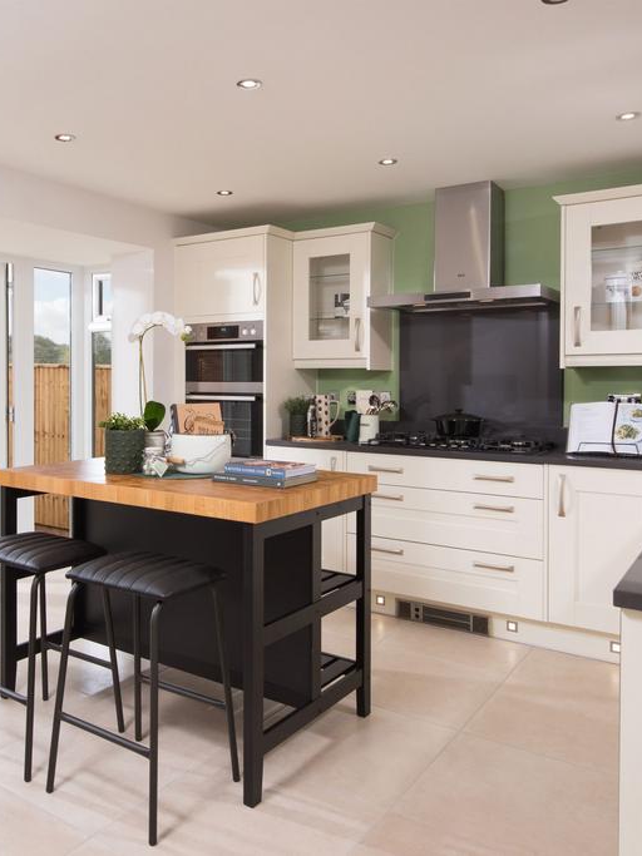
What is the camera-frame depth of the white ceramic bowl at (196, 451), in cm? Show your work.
Edge pixels: (168, 454), (231, 454)
Physical size parallel to the image plane ~ 23.3 cm
Apparent size = 231 - 168 = 63 px
Focal length ~ 730 px
Distance = focal length * physical size / apparent size = 730 * 23.3 / 63 = 270.0 cm
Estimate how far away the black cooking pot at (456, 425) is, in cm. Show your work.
Edge pixels: (435, 424), (483, 424)
Physical size parallel to the image plane ~ 27.7 cm
Apparent size = 483 - 435 = 48 px
Distance = focal length * physical size / apparent size = 730 * 27.7 / 48 = 421.3 cm
